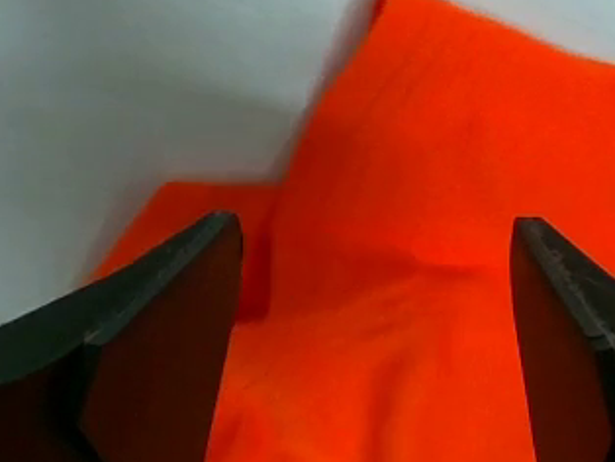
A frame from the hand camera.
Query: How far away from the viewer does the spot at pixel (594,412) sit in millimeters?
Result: Roughly 83 mm from the viewpoint.
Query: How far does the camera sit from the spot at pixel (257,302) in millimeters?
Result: It's 242 mm away.
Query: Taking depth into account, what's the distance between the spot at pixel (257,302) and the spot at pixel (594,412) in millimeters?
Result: Estimated: 166 mm.
